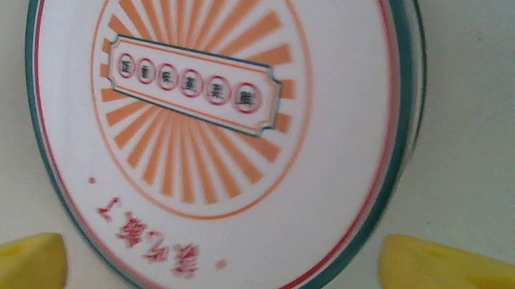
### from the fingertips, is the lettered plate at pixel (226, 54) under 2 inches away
No

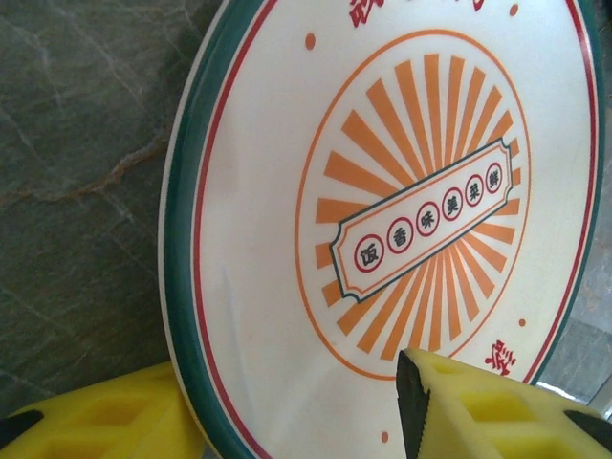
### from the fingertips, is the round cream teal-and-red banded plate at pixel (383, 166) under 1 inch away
No

